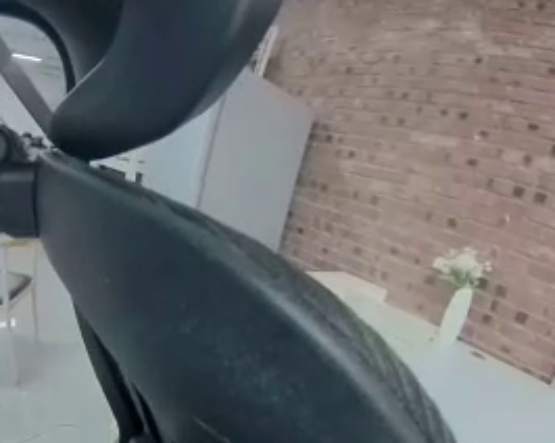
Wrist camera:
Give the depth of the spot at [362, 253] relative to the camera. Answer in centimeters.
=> About 137.1 centimeters.
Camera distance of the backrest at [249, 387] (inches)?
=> Somewhere near 2.3 inches.
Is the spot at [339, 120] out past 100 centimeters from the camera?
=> Yes.
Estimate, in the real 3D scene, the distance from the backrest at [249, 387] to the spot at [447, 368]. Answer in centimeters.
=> Straight line: 93.4 centimeters.
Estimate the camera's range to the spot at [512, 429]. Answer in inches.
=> Roughly 19.2 inches from the viewpoint.
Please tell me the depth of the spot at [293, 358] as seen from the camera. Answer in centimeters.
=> Roughly 5.6 centimeters from the viewpoint.
